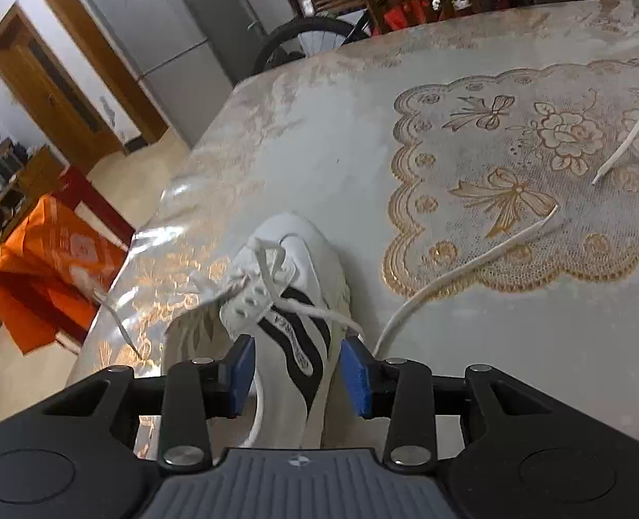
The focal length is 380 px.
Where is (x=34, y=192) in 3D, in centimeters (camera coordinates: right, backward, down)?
(-269.7, -291.7, -61.9)

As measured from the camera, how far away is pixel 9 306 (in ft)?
2.072

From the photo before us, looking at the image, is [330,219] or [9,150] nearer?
[330,219]

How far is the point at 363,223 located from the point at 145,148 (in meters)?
3.276

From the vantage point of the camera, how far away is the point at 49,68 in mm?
2598

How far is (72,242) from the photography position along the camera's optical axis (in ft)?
2.462

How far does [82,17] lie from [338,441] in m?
3.334

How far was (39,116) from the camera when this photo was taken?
2.826 metres

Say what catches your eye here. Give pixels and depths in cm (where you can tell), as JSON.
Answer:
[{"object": "white shoe", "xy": [294, 284]}, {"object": "table", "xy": [330, 144], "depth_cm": 41.9}, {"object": "orange bag", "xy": [51, 273], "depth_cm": 70.6}]

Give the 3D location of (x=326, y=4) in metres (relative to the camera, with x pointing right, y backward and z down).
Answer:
(0.059, -1.853, -1.440)

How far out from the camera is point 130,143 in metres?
3.095

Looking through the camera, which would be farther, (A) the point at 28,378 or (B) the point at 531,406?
(A) the point at 28,378

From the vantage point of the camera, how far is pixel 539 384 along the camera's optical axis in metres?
0.181

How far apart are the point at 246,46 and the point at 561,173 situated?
2166 mm

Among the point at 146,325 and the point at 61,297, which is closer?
the point at 146,325

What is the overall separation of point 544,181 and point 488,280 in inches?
4.10

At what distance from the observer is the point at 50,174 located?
3091 mm

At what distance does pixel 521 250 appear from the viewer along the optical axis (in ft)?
0.782
